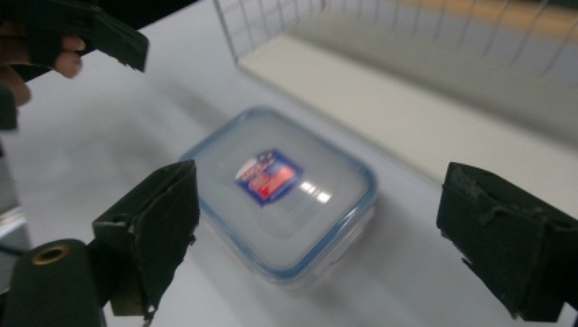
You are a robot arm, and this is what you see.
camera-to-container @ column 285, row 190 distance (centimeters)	18.0
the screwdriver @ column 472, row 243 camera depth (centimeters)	Screwdriver not found
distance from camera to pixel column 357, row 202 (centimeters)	17.0
